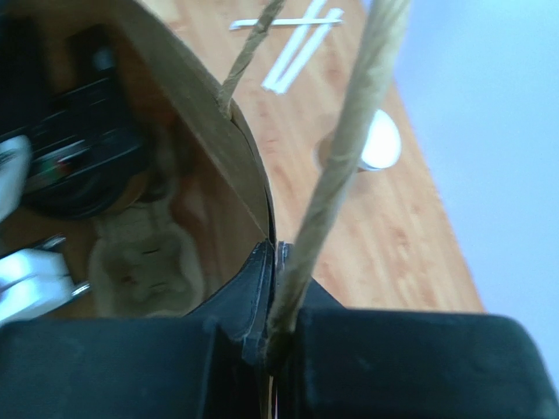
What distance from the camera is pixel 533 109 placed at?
57.2 cm

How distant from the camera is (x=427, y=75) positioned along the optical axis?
0.683 metres

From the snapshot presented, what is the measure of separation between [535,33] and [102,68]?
1.993ft

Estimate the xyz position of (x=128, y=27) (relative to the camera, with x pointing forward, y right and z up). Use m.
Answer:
(0.185, -0.076, 0.092)

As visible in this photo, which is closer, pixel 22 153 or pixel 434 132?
pixel 22 153

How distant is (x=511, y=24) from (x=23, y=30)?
63.7 centimetres

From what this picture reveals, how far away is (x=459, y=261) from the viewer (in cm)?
73.3

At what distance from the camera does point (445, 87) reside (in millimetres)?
665

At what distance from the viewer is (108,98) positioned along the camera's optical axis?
0.172 meters

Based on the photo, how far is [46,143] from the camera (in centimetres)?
15.8

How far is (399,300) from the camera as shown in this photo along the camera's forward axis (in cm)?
62.8

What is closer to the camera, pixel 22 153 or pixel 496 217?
pixel 22 153

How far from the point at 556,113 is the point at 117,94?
61.9cm

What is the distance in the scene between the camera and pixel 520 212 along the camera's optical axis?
0.637m

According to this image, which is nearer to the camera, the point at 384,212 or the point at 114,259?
the point at 114,259

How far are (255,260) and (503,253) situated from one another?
0.702m

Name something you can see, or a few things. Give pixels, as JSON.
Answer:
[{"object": "twine handle", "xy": [342, 148]}]

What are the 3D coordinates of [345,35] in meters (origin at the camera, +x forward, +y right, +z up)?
(0.688, 0.121, 0.320)
